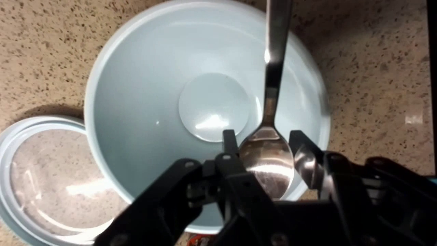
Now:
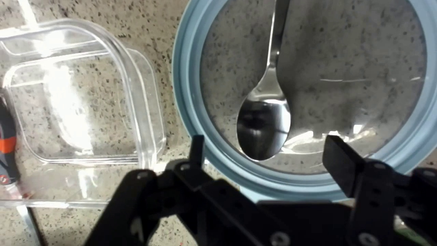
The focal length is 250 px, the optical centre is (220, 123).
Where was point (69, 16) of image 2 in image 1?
out of view
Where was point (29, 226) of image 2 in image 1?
out of view
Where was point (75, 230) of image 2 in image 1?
out of view
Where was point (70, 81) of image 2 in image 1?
out of view
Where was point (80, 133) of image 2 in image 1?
out of view
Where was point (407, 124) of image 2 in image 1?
hidden
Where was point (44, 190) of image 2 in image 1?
out of view
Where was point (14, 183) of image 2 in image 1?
out of view
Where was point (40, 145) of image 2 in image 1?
out of view
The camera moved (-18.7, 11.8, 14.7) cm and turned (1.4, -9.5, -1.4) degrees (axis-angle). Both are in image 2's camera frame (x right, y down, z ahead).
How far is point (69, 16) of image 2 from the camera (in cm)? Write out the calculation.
Same point in image 1: out of view, so can't triangulate
Estimated depth ≈ 21.7 cm
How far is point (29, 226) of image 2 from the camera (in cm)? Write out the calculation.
Same point in image 1: out of view, so can't triangulate
Estimated depth ≈ 29.6 cm
